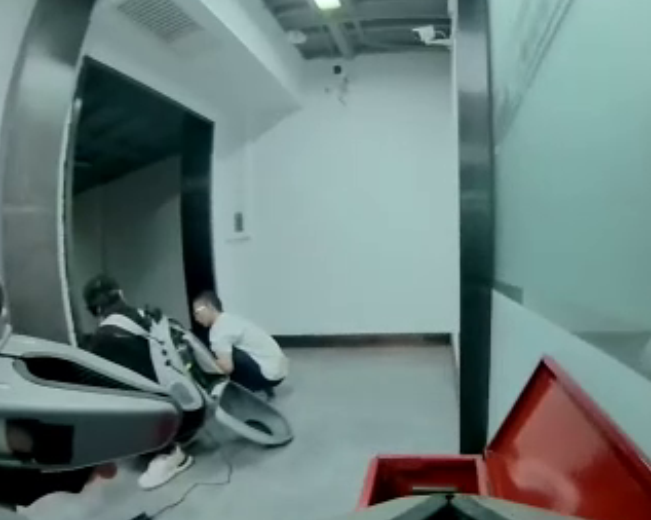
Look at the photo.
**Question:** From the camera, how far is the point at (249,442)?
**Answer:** Approximately 159.0 centimeters.

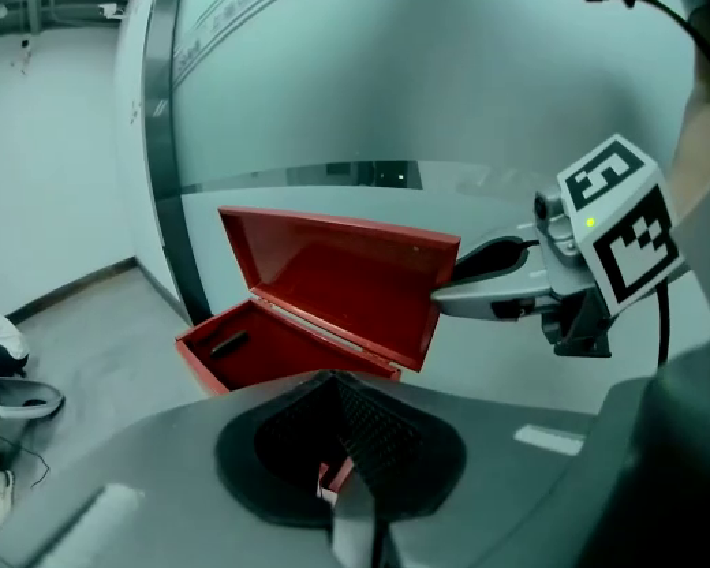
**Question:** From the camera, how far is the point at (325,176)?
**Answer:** Approximately 37.8 centimeters.

